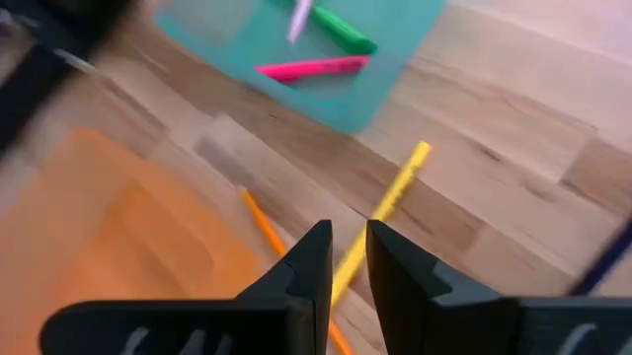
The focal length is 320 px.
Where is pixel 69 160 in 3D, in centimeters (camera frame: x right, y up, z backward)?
(-20.7, 1.4, -25.9)

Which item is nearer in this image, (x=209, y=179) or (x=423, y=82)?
(x=423, y=82)

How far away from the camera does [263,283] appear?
2.50 inches

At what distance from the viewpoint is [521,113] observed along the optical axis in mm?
215

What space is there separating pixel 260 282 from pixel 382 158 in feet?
0.60

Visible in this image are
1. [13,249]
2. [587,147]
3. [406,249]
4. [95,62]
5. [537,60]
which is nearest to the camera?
[406,249]

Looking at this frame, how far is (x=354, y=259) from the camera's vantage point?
213mm

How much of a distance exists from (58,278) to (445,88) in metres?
0.38

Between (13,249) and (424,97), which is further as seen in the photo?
(13,249)

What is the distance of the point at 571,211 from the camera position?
0.625ft

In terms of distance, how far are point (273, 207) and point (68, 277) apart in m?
0.21

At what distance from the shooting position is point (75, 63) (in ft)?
1.21

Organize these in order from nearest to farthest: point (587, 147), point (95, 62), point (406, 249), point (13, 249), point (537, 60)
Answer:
point (406, 249) < point (587, 147) < point (537, 60) < point (13, 249) < point (95, 62)

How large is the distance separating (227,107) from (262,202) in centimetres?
10.0

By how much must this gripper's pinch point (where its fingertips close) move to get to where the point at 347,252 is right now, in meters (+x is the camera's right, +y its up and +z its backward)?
(0.007, -0.034, -0.114)

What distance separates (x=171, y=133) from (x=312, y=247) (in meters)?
0.27

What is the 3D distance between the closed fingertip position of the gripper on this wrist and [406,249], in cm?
3.0

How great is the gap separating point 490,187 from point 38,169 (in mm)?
450

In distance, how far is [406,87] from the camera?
0.25 m

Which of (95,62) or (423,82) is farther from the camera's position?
(95,62)

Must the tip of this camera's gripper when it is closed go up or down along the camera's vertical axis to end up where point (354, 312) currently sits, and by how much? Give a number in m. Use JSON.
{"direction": "down", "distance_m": 0.071}

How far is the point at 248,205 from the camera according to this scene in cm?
25.4

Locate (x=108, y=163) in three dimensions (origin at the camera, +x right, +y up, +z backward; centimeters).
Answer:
(-19.1, 1.3, -28.3)

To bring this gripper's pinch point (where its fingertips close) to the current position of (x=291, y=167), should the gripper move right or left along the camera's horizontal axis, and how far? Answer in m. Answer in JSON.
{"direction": "left", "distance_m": 0.035}

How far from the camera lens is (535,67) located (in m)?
0.22

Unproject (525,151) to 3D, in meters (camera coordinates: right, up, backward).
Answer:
(0.133, 0.017, -0.208)

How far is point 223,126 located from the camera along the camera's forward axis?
289 mm
